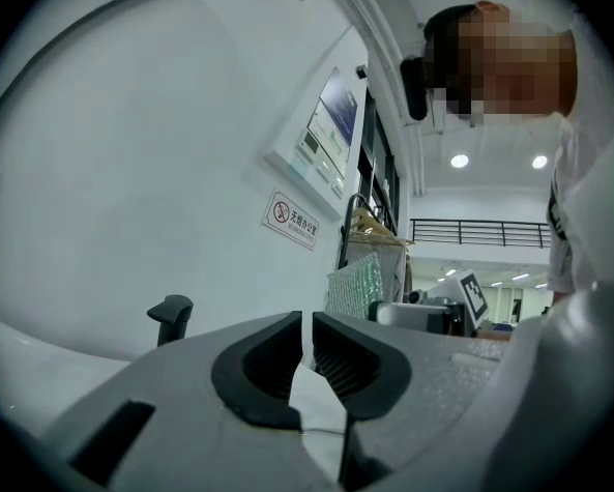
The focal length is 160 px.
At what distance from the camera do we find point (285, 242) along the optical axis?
49.2cm

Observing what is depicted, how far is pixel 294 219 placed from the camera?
0.518m

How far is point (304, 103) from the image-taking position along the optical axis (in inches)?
17.42

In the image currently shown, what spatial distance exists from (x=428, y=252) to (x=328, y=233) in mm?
5964

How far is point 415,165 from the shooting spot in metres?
4.354

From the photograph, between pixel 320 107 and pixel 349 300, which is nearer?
pixel 349 300

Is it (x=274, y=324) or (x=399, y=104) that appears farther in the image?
(x=399, y=104)

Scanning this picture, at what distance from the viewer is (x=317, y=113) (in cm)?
49.8

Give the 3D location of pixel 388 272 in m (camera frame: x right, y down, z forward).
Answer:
(0.499, 0.169, 0.892)

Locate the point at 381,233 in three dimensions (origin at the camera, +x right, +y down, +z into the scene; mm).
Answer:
(454, -73, 899)

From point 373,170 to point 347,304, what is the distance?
231.1 centimetres

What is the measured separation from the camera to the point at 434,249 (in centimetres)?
473.5

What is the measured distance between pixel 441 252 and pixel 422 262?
0.767 meters

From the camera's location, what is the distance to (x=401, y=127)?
3191 mm

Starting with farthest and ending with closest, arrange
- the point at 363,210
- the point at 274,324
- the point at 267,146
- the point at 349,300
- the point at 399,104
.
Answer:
the point at 399,104 > the point at 363,210 > the point at 267,146 > the point at 349,300 > the point at 274,324

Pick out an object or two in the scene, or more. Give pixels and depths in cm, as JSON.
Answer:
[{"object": "faucet", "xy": [169, 314], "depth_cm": 13.4}]

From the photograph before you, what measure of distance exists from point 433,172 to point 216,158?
7.203 m

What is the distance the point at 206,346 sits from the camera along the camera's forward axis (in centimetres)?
5.6
